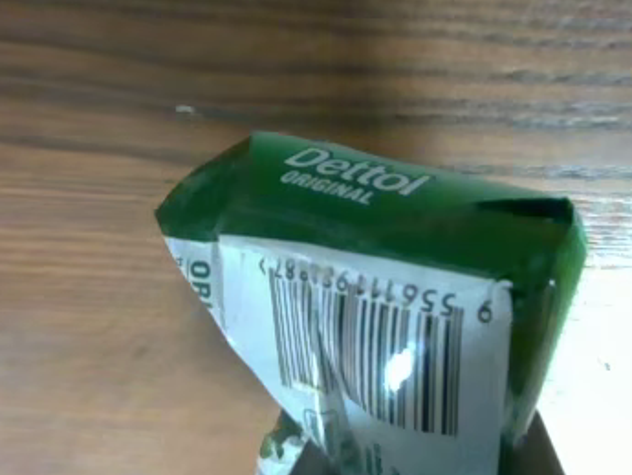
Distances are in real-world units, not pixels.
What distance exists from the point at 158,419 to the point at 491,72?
0.117 m

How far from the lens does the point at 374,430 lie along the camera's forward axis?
0.216ft

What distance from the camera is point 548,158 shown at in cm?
11.4

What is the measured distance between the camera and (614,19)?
10.1 centimetres

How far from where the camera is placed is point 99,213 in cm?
13.4

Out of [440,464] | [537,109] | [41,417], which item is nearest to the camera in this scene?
[440,464]

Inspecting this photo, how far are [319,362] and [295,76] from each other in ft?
0.216

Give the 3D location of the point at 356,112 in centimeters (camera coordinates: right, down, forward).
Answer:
(0.8, -2.4, 11.6)

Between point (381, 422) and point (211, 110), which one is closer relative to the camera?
point (381, 422)

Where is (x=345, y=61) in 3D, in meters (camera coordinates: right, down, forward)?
(0.006, -0.033, 0.112)

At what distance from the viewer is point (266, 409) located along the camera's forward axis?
0.496 ft

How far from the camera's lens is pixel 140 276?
5.49 inches

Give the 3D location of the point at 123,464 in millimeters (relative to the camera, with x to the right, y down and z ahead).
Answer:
(-50, 61, 166)

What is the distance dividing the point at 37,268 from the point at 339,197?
0.324 feet

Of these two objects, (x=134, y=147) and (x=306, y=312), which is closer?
(x=306, y=312)

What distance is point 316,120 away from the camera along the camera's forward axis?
118mm

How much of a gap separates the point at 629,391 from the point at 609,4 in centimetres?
8.9

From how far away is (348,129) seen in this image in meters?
0.118

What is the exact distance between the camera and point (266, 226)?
6.8 cm

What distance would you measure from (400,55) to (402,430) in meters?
0.072

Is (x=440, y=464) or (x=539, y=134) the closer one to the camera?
(x=440, y=464)

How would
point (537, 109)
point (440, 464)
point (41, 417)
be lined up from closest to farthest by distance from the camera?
point (440, 464)
point (537, 109)
point (41, 417)

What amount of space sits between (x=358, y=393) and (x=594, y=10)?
0.270ft
